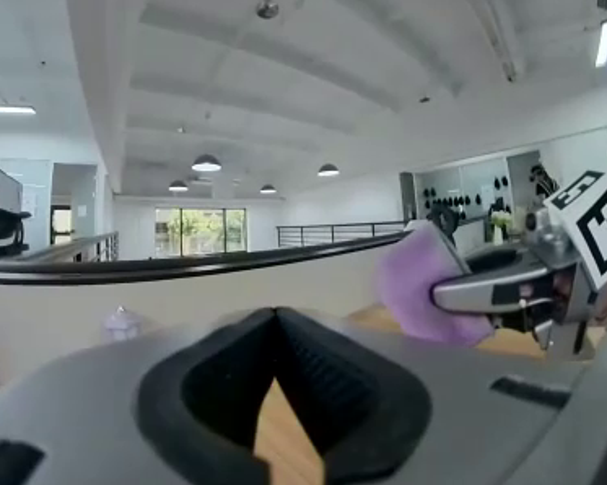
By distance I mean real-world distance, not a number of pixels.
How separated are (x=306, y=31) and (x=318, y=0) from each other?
0.508 meters

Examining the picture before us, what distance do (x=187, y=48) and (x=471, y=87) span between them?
5103mm

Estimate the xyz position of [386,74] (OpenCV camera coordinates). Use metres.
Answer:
(1.487, -2.732, 3.436)

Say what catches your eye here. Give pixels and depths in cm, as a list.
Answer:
- cloth (407,282): 24.0 cm

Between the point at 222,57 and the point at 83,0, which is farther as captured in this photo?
the point at 222,57

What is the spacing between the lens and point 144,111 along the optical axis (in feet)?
11.161

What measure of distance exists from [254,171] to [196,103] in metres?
2.338

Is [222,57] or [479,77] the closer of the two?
[222,57]

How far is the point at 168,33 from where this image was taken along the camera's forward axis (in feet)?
6.582

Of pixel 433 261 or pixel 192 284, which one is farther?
pixel 192 284

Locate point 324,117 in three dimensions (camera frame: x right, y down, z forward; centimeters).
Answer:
(50.0, -258.5, 472.2)

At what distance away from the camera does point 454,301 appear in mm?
213

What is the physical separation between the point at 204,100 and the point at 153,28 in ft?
5.367

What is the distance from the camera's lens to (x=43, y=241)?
8.909ft

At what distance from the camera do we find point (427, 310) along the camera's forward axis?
235 millimetres

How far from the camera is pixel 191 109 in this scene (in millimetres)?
3686

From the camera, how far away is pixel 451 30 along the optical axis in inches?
92.81

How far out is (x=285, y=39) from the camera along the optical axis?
8.358 feet
